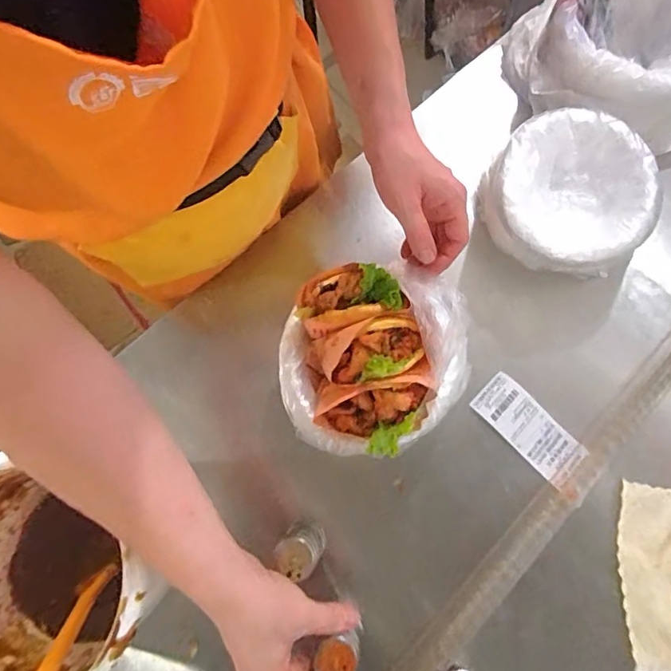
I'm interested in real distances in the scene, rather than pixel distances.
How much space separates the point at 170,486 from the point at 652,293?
1.851ft

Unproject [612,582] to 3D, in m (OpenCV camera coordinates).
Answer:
(0.287, 0.248, 0.519)

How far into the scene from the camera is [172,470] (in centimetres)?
42.0

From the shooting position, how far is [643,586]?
1.672ft

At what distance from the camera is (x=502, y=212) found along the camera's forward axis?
54.0cm

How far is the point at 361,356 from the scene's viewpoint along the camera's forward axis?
461 mm

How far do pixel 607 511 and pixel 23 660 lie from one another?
571 millimetres

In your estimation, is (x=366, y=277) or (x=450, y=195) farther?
(x=366, y=277)

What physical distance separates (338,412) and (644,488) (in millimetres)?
345

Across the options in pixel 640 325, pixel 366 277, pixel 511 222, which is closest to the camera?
pixel 366 277

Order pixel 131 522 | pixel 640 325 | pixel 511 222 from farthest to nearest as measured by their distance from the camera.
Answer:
pixel 640 325, pixel 511 222, pixel 131 522

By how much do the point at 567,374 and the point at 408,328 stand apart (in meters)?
0.233

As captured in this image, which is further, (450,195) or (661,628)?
(661,628)

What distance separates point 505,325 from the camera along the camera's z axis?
1.963 ft

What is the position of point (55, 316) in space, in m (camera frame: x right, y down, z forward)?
(-0.193, -0.017, 0.376)

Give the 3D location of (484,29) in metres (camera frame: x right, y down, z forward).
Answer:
(0.426, -0.866, 1.272)

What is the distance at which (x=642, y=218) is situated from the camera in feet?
1.609

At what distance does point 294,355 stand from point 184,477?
144mm

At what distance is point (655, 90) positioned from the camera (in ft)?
1.667

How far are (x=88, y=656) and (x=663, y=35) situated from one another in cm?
93.0

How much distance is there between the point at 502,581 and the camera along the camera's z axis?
20.84 inches

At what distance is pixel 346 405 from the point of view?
47.9cm
